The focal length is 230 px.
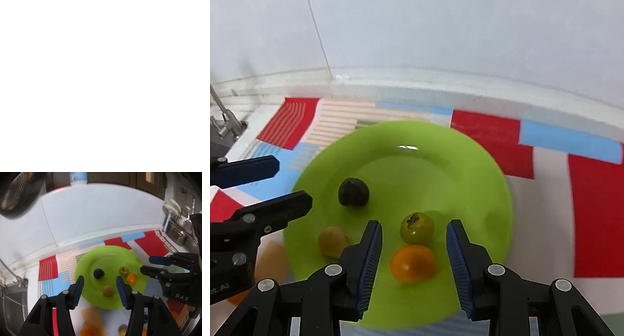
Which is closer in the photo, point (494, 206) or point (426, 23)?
point (494, 206)

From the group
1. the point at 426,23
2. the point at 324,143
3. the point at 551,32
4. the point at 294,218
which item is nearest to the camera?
the point at 294,218

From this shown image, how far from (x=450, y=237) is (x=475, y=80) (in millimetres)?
211

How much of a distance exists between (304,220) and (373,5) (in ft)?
0.805

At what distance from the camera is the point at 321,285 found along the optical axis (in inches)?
2.51

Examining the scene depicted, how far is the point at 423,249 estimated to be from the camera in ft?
0.541

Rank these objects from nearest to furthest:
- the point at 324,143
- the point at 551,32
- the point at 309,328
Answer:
the point at 309,328 < the point at 551,32 < the point at 324,143

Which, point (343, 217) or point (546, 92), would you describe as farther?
point (546, 92)

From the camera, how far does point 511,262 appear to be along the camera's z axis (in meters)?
0.178

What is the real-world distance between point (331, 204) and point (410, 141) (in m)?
0.109

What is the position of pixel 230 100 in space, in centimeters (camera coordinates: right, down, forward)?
(-45.0, -16.3, 40.7)

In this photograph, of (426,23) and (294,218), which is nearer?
(294,218)

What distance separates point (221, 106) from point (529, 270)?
520mm

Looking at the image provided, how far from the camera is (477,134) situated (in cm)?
26.0

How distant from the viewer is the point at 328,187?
23.2 centimetres

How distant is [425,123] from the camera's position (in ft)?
0.859

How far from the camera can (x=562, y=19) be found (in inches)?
6.41

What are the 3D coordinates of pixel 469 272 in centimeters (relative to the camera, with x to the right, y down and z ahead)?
(2.0, 3.9, 7.8)

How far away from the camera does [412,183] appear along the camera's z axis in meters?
0.233

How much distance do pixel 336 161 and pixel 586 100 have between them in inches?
12.19

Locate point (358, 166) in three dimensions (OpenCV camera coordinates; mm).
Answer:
(-64, -2, 249)

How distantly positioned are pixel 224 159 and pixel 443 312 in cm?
19.3

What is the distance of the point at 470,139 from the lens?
0.240m
